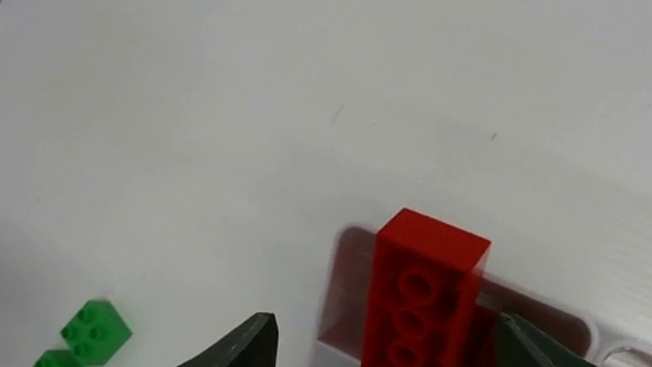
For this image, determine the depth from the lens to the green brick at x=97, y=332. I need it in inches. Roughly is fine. approximately 14 inches
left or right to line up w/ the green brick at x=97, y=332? left
